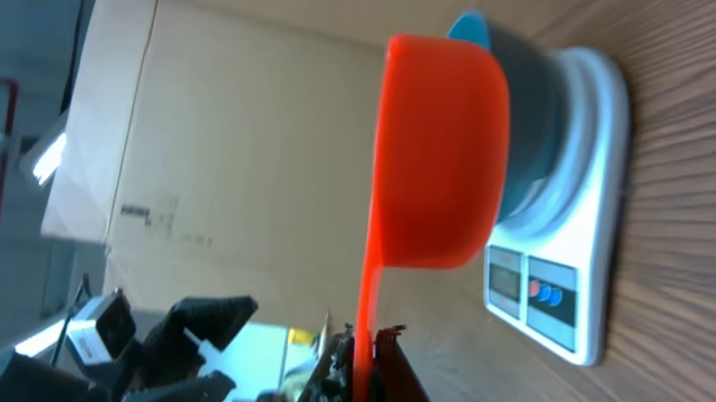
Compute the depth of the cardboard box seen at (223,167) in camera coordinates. The cardboard box seen at (223,167) sits about 110.2 centimetres away.
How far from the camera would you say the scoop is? Estimated at 8.6 centimetres.
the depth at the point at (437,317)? It's 57.4 centimetres away.
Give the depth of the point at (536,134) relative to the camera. It's roughly 25.7 centimetres from the lens.
